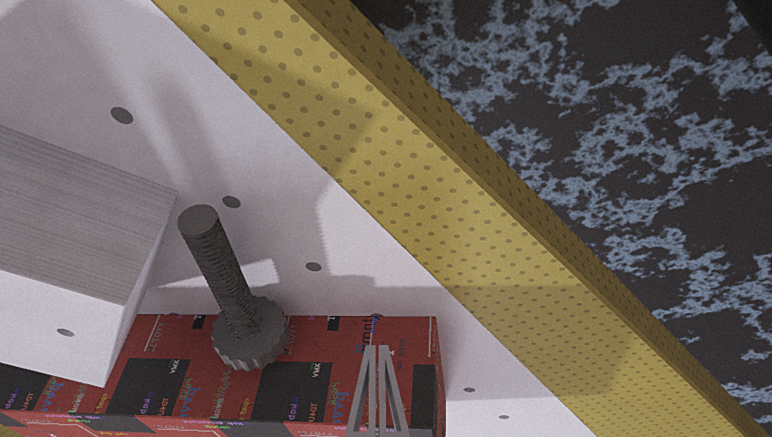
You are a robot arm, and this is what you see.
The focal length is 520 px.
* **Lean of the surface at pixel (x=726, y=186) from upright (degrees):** 90 deg
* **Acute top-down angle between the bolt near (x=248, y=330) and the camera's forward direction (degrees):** 6 deg
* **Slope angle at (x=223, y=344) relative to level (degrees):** 89 deg
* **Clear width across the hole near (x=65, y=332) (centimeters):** 0.7 centimetres
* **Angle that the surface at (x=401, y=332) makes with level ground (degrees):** 90 deg
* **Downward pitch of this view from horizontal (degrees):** 40 deg
